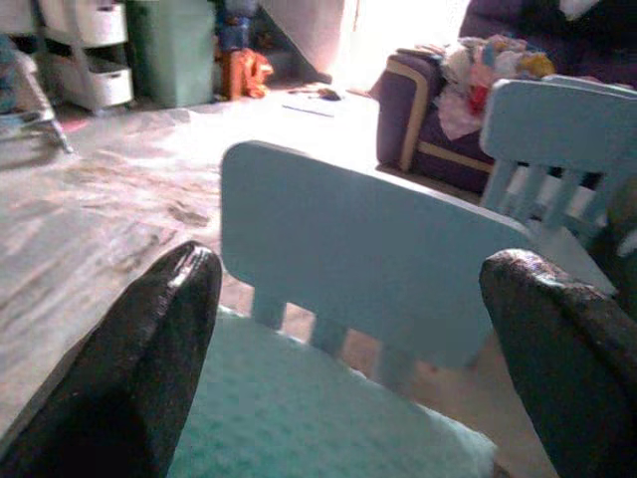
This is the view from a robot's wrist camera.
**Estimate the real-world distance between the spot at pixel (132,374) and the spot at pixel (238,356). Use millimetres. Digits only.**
405

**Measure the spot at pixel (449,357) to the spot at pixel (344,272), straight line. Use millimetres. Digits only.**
158

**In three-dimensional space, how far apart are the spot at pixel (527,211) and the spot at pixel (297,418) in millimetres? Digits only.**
983

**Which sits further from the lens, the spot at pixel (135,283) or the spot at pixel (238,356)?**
spot at pixel (238,356)

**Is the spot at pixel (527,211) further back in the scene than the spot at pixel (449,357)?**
yes

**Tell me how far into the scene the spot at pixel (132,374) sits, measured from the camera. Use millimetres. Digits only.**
61

